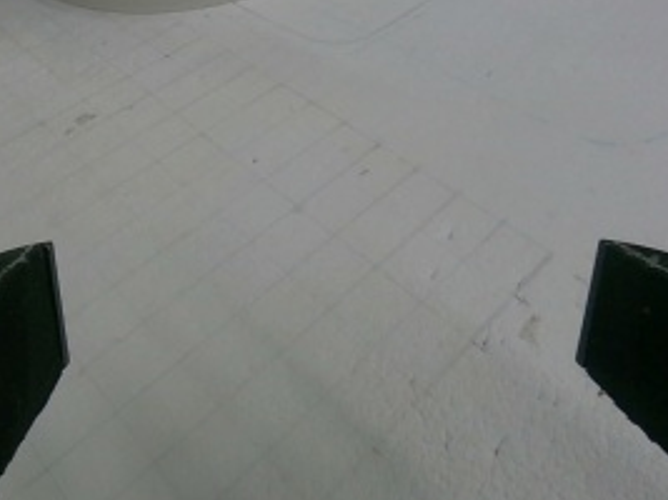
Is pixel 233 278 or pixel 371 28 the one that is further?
pixel 371 28

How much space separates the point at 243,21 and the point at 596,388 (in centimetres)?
23.3

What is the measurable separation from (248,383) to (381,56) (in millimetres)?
176

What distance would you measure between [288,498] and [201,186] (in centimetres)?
12.0

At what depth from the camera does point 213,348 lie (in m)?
0.170

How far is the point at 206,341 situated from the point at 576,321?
118 mm

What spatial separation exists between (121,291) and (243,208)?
0.181 feet

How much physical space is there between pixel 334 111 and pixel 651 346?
181mm

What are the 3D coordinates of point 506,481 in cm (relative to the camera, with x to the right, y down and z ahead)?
(4.5, 6.1, 15.2)

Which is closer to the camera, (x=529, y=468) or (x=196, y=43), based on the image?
(x=529, y=468)

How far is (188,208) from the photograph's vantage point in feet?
0.671

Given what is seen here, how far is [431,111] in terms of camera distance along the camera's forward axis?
0.243 meters

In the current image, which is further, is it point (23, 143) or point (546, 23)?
point (546, 23)

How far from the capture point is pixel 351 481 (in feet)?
0.491

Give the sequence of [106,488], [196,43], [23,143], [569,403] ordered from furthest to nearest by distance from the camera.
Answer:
1. [196,43]
2. [23,143]
3. [569,403]
4. [106,488]

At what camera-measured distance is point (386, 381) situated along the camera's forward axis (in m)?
0.167

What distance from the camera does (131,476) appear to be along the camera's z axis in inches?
5.72

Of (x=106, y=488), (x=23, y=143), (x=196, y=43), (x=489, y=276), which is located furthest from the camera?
(x=196, y=43)

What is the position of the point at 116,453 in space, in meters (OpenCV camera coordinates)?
(-0.062, 0.058, 0.149)

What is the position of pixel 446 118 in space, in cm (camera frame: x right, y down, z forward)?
(4.7, -5.7, 24.1)

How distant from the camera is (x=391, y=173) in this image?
220 millimetres

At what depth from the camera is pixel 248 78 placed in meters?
0.254

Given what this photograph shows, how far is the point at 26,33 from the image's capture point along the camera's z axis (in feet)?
0.894
